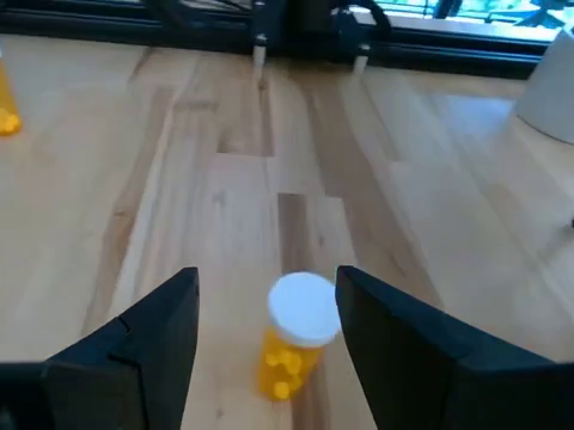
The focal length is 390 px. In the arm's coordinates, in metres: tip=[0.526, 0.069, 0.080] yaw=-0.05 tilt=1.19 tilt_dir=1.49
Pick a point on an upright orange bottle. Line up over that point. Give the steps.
Upright orange bottle: pixel (295, 335)
Spot straight below the gripper: (248, 401)
Offset right in the image ~ 0.010 m
Offset up in the image ~ -0.001 m
Image right, in the arm's axes = (cos(yaw), sin(yaw)) = (cos(-0.05), sin(-0.05)) = (0.999, -0.050)
Image up, in the arm's axes = (-sin(yaw), cos(yaw)) = (0.050, 0.999)
Move = offset right * image right + offset up * image up = 0.010 * (0.999, -0.050) + (-0.001) * (0.050, 0.999) = (0.010, -0.001) m
New position = tip + move = (0.526, 0.069) + (0.010, -0.001) = (0.536, 0.068) m
Length of the move = sqrt(0.010**2 + (-0.001)**2) = 0.010 m
Lined up to begin with (within 0.02 m)? 0.010 < 0.02, so yes
